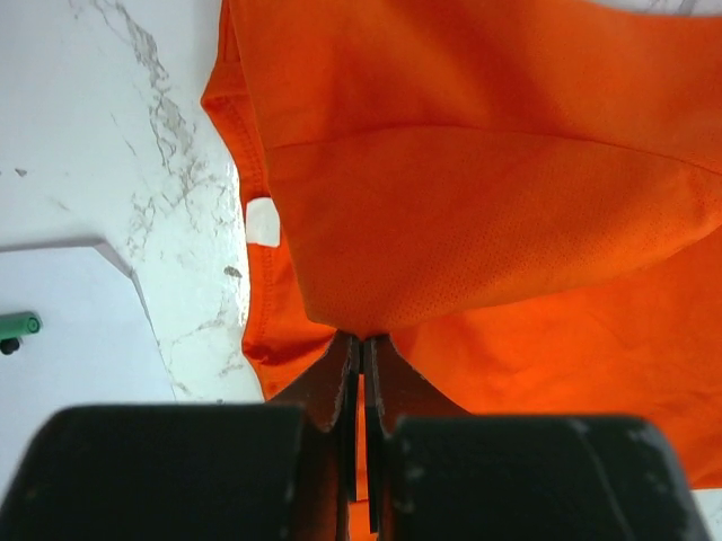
what's the real distance the point at [207, 143] to the point at [609, 65]
I need it in centimeters. -> About 19.2 cm
In terms of distance to the camera, which is greater: the point at [240, 269] or the point at [105, 44]? -> The point at [240, 269]
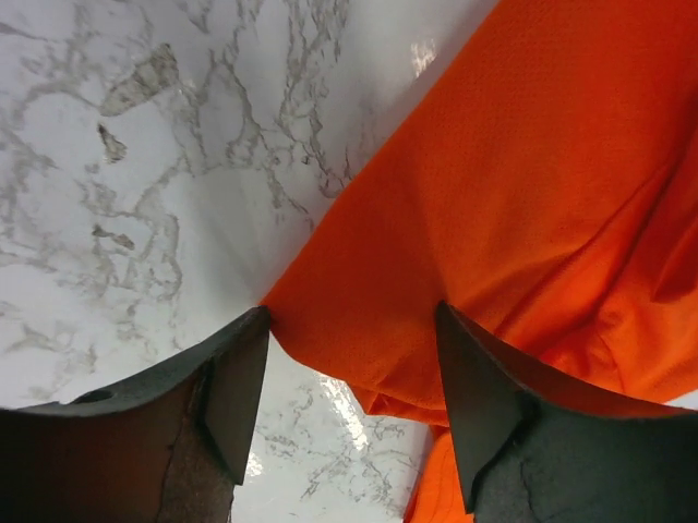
what's the real distance the point at [192, 315] to the point at [287, 251]
I need it in centimeters. -> About 4.4 cm
In terms of distance to the camera, which is greater: the point at [395, 436] or the point at [192, 315]? -> The point at [395, 436]
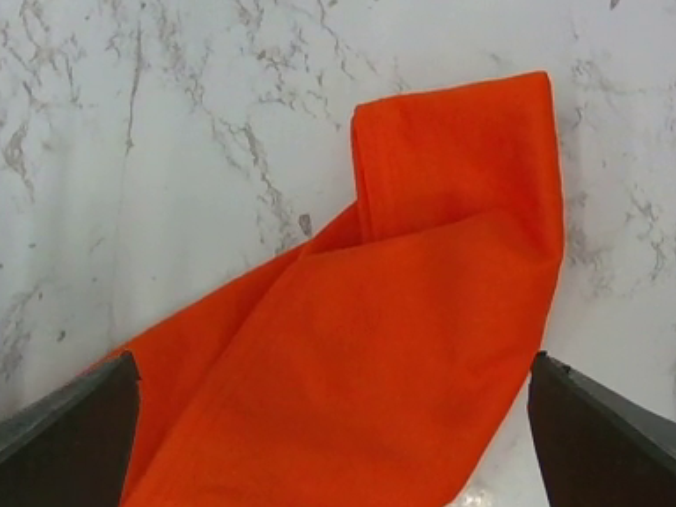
what's the real distance the point at [104, 7] to the point at [215, 7]
I need it in centimeters. -> About 7.3 cm
In terms of distance to the camera, which is greater: the point at [215, 7] or the point at [395, 419]? -> The point at [215, 7]
